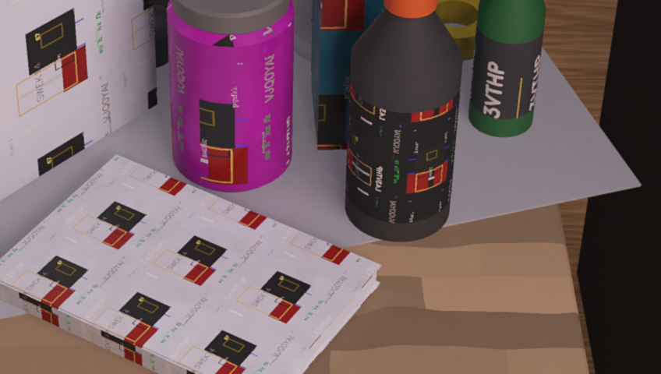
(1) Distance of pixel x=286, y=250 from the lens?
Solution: Pixel x=286, y=250 sits about 108.6 centimetres away.
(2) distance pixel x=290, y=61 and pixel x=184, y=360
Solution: That's roughly 20.1 centimetres.
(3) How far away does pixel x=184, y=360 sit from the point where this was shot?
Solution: 101.5 centimetres from the camera.
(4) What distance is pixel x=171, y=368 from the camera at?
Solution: Approximately 101.8 centimetres.
